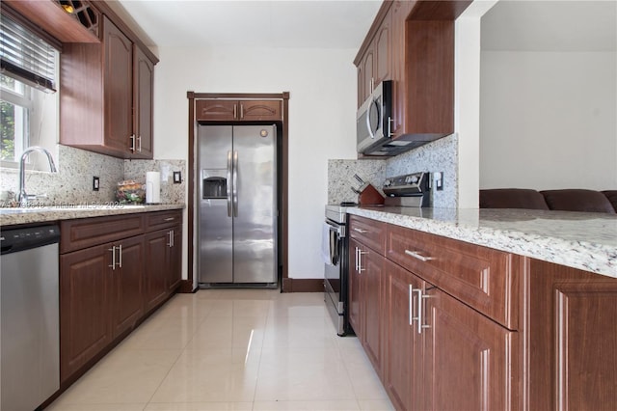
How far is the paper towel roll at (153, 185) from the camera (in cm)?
310.2
